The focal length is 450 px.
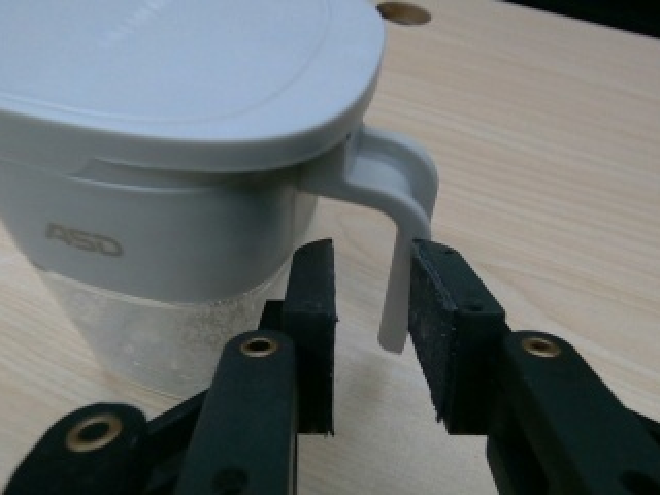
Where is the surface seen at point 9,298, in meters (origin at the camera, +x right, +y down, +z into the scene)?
(-0.126, 0.020, 0.176)

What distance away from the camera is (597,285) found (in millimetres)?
206

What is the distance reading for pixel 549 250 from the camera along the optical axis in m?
0.218

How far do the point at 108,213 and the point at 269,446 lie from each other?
2.27 inches

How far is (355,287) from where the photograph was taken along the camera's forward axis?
0.194 metres

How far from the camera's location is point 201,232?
9.3 cm

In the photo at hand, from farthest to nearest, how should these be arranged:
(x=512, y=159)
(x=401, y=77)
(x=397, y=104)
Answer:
(x=401, y=77) → (x=397, y=104) → (x=512, y=159)

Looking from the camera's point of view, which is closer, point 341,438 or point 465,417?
point 465,417

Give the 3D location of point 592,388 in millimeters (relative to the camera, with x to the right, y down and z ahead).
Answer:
(36, 19, 60)

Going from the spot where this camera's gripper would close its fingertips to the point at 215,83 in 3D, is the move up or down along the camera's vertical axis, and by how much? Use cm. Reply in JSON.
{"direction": "up", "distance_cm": 3.7}

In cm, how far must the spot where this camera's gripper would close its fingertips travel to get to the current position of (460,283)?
3.2

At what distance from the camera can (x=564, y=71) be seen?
1.119ft

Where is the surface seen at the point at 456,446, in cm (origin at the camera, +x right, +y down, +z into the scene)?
(4.4, 6.9, 15.4)

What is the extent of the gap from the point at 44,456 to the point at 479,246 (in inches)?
7.70

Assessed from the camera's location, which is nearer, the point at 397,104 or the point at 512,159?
the point at 512,159

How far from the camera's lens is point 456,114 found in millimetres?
288

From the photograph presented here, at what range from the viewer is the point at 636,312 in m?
0.198

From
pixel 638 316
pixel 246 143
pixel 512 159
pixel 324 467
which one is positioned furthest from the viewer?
pixel 512 159

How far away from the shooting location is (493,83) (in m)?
0.319

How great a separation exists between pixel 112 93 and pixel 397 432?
5.29 inches

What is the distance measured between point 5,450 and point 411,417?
0.436 feet

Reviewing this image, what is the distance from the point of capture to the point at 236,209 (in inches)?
3.39

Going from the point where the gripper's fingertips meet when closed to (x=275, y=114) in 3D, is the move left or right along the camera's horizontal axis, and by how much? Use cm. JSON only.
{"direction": "left", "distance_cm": 1.9}

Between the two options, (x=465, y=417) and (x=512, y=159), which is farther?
(x=512, y=159)

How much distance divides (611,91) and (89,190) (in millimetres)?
367

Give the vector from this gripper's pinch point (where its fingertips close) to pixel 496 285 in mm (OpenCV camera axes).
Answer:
(65, 11, 89)

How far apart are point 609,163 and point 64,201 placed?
0.290m
